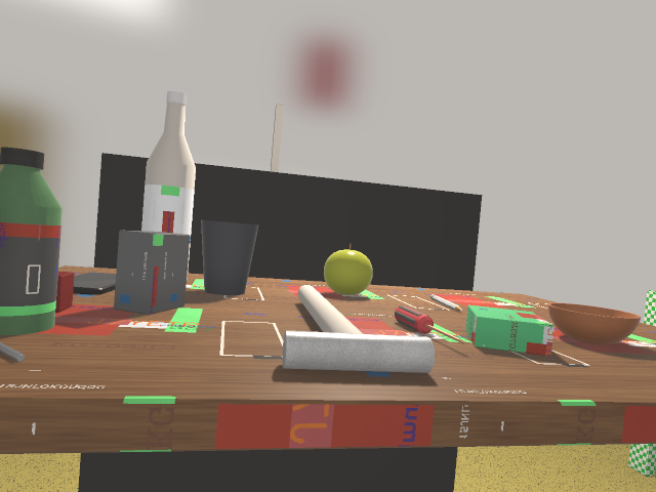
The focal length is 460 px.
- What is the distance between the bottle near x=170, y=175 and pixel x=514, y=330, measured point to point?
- ~53.6 centimeters
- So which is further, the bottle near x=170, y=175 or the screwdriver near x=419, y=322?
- The bottle
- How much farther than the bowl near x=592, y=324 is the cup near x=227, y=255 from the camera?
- ~13.7 centimeters
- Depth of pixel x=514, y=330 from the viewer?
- ~45.0 centimeters
